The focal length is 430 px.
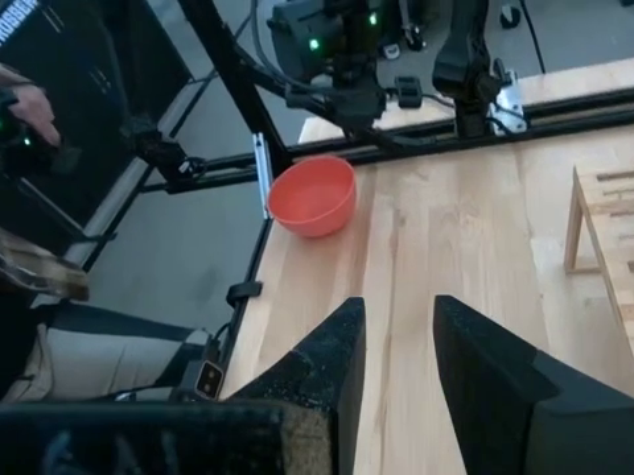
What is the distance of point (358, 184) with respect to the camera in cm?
76.3

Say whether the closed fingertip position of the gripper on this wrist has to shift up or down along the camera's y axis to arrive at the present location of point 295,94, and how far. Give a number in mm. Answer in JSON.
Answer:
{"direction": "up", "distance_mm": 199}

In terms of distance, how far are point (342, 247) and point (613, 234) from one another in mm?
398

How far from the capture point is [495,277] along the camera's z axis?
1.782 feet

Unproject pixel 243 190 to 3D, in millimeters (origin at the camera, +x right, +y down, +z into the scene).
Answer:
(-395, -257, 2387)

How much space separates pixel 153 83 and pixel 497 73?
317.3 centimetres

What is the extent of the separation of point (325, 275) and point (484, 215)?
10.04 inches

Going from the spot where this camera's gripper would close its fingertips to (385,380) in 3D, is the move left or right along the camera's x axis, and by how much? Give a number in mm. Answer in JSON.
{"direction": "right", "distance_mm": 63}

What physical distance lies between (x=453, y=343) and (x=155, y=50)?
384.5 cm

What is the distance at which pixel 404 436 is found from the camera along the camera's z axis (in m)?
0.46

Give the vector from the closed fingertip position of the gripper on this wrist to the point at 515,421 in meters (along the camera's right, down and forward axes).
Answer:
(0.009, 0.008, -0.048)

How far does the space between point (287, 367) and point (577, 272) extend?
21.63 inches

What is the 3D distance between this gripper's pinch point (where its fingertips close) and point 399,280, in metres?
0.50

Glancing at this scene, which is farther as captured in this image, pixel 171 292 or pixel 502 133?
pixel 171 292

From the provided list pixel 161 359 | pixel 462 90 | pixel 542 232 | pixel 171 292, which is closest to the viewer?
pixel 542 232

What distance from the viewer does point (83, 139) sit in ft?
8.94

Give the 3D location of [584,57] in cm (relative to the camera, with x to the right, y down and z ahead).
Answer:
(141.7, -95.6, 212.0)

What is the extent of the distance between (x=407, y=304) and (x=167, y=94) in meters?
3.40

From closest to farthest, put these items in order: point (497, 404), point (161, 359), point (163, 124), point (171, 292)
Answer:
point (497, 404) < point (161, 359) < point (171, 292) < point (163, 124)

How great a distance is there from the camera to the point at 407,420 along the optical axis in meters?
0.47

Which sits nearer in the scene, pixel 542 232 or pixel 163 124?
pixel 542 232

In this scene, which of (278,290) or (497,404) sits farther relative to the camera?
(278,290)

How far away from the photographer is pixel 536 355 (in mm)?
68

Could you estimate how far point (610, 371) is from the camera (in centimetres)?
42.2

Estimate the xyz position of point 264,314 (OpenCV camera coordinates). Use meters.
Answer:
(-0.076, 0.116, 0.648)

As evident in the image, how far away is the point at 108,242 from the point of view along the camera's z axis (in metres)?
2.53

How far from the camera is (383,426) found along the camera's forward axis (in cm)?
47.7
